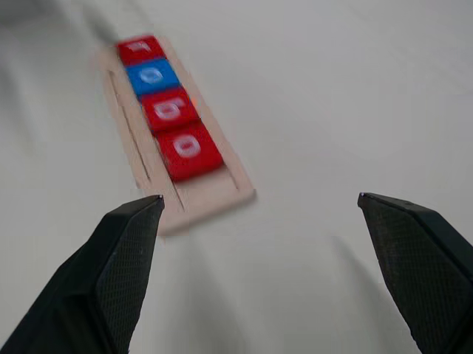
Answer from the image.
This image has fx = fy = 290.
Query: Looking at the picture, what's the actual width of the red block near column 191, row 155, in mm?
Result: Around 33 mm.
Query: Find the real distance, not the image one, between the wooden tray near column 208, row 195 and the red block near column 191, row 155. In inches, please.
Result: Around 1.1 in.
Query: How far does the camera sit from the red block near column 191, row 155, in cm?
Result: Around 17.9 cm.
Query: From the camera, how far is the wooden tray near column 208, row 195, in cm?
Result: Around 17.2 cm.
